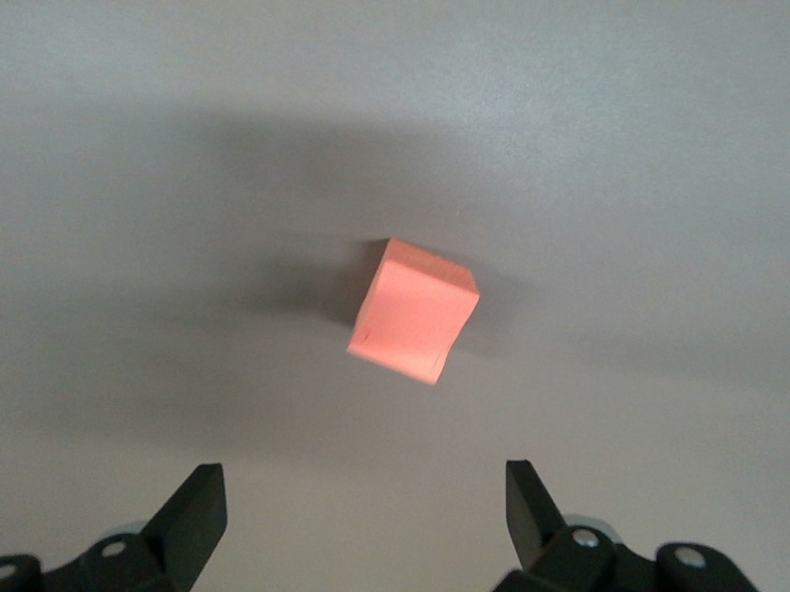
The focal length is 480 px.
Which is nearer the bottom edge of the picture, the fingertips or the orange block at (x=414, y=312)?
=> The fingertips.
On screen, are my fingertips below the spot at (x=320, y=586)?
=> No.
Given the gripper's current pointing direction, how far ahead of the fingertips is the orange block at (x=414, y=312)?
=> About 12.7 cm.
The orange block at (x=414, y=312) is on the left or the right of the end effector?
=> Right.
